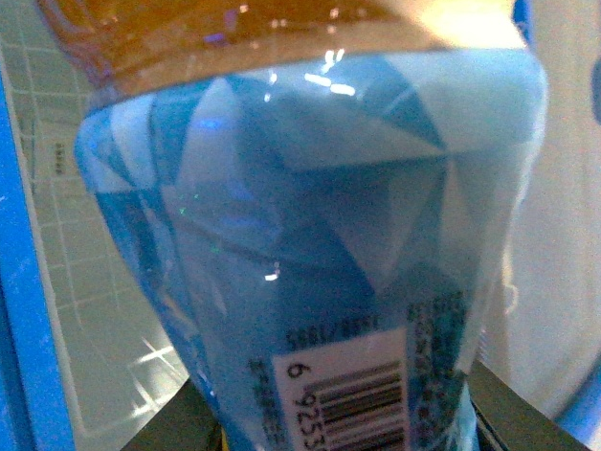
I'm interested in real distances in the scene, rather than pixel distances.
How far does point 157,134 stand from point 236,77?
2.2 cm

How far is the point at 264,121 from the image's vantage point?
68 millimetres

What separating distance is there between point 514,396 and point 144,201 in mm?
74

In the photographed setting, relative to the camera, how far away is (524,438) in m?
0.061

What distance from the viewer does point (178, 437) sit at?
0.193 ft

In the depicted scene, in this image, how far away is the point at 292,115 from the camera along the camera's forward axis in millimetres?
72

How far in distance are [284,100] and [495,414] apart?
0.230 feet

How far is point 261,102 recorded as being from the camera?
7.5 cm

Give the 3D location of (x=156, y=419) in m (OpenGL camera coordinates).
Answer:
(-0.023, -0.032, -0.061)

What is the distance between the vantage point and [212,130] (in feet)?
0.221

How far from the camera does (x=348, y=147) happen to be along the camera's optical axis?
7.4 centimetres

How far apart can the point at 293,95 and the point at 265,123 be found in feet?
0.059

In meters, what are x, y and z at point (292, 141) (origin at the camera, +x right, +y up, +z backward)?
(-0.001, 0.014, -0.065)

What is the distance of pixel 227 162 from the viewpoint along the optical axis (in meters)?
0.063

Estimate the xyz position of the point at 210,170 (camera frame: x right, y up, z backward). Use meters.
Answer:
(-0.015, 0.009, -0.063)

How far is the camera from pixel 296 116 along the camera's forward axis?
0.072 m
